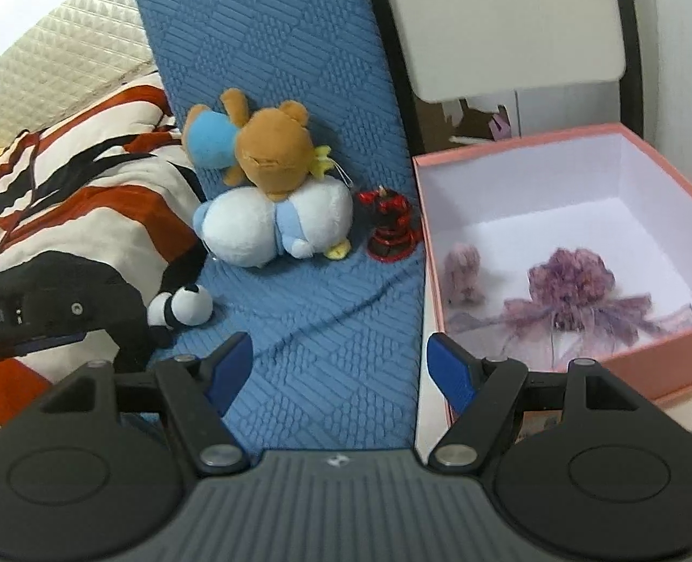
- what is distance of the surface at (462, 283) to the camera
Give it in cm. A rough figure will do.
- roughly 42 cm
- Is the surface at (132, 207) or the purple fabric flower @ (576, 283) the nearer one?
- the purple fabric flower @ (576, 283)
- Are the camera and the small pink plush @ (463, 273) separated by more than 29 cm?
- yes
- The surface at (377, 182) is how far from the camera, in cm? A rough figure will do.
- roughly 58 cm
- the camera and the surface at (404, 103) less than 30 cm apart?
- no
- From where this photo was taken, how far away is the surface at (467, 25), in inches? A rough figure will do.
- roughly 15 in
